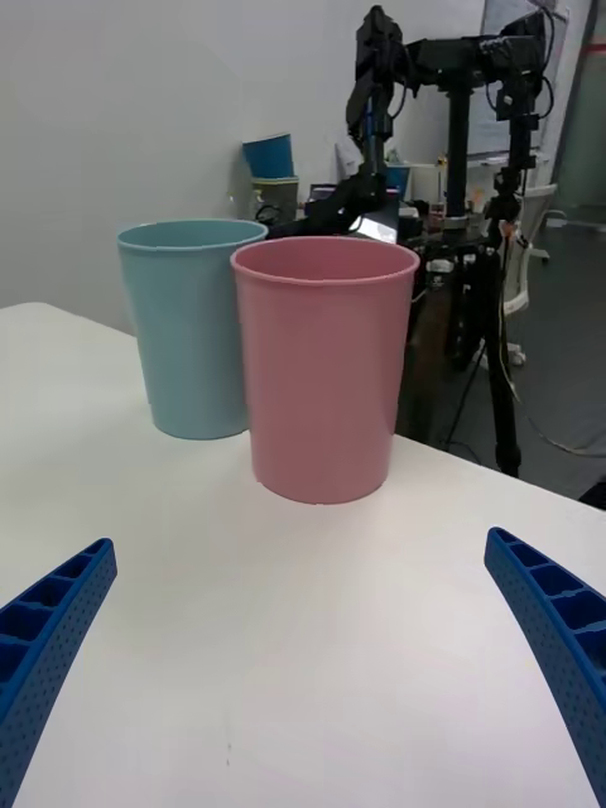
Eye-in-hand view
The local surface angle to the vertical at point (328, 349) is 2 deg.
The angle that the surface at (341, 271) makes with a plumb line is 13 deg.
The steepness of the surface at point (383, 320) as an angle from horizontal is 85 deg.
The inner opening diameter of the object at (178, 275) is 153 millimeters.
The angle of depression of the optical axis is 30 deg.
